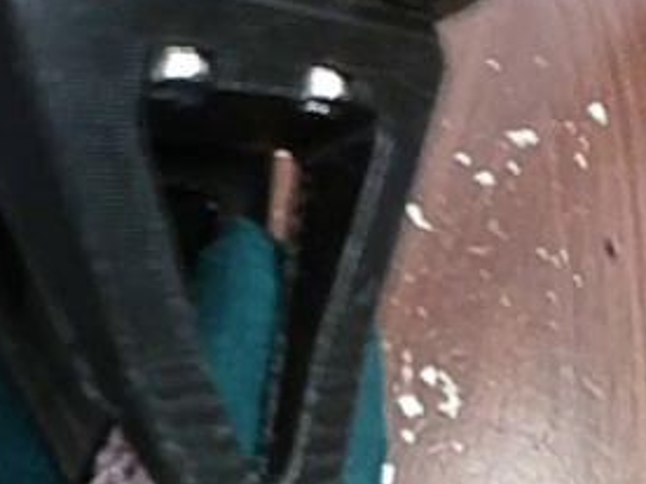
depth of the spot at (385, 440) = 5 inches.
closer one (the spot at (476, 368), the spot at (120, 15)) = The spot at (120, 15).
more distant of the spot at (307, 118) / the spot at (593, 400) = The spot at (593, 400).
range the spot at (385, 440) to the spot at (307, 118) = 2 inches.
additional distance the spot at (595, 50) beyond the spot at (258, 108) = 6 inches.
Euclidean the spot at (593, 400)–the spot at (258, 108) = 4 inches.
estimated 3D distance, the spot at (476, 368) to the spot at (120, 15) = 4 inches.
